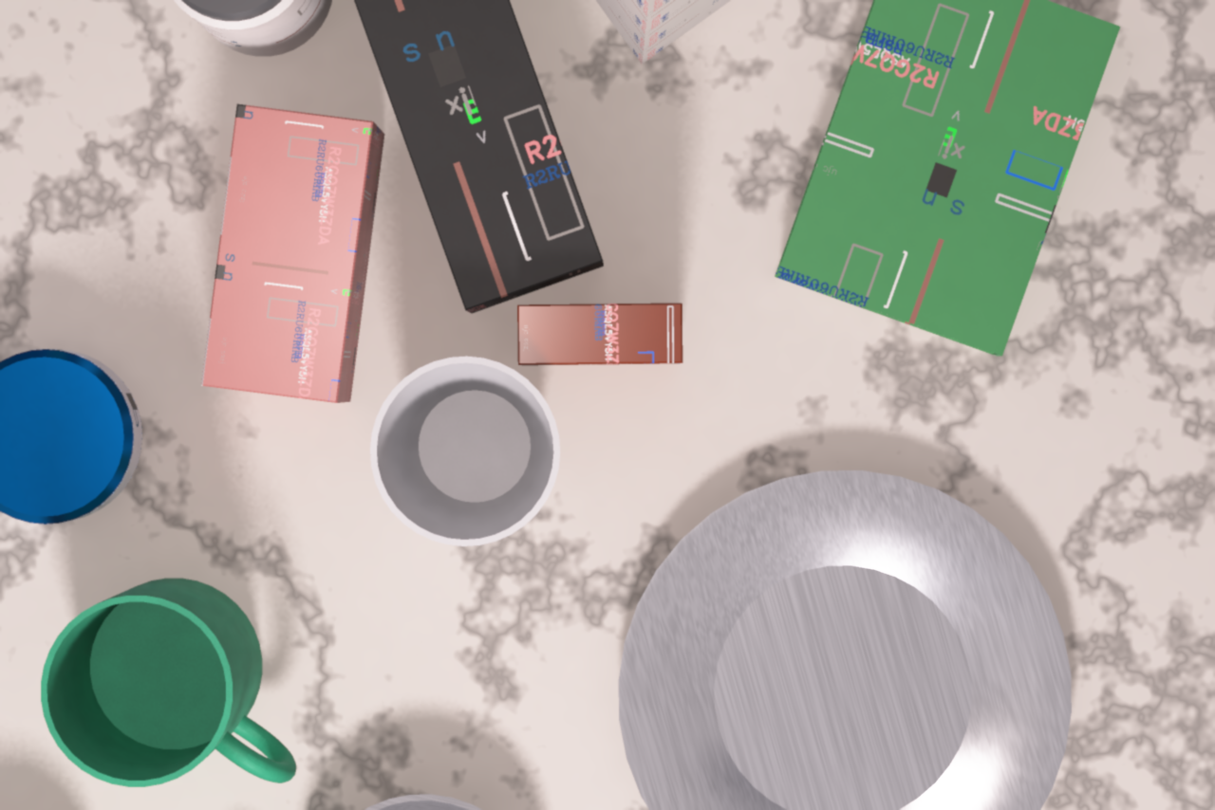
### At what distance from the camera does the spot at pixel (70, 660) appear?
About 4.5 feet.

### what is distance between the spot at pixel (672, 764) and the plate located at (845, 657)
About 0.3 feet.

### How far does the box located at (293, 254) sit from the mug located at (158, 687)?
About 0.8 feet.

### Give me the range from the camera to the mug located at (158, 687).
About 4.7 feet.

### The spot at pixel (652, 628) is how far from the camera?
About 4.7 feet.

